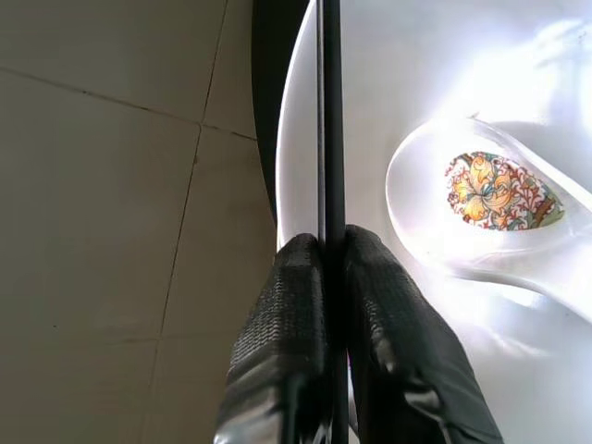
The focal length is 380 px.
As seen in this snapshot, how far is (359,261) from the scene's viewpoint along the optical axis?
77mm

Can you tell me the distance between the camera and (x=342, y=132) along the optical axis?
0.324 ft

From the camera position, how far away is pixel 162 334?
358 mm

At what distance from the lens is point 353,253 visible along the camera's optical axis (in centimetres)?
8.2

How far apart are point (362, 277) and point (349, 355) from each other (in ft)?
0.054

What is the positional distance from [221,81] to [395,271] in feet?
0.967

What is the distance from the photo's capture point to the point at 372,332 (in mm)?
61

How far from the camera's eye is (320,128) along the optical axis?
100mm

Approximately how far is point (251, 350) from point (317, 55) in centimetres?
8.2

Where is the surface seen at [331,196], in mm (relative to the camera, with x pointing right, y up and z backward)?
(9, 5, -94)

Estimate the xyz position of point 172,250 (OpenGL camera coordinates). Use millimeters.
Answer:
(-113, -30, -342)

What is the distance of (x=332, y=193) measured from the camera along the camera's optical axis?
95 millimetres

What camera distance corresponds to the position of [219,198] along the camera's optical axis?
354 mm

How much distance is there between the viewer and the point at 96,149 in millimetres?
284

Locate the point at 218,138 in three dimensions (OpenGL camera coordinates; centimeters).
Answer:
(-7.0, 7.2, -33.8)
